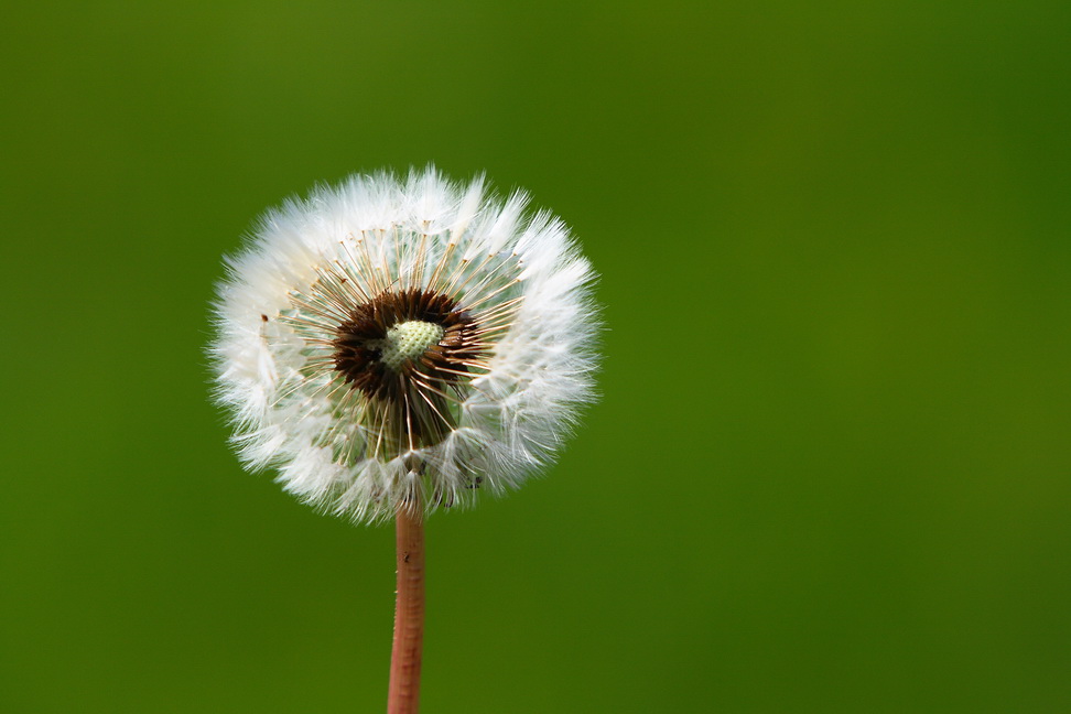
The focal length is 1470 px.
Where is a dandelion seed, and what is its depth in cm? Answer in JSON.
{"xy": [403, 344], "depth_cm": 16.7}
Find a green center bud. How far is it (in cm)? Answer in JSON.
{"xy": [408, 342], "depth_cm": 16.7}
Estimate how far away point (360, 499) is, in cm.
16.9
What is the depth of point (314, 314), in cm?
17.5
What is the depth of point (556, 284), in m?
0.177
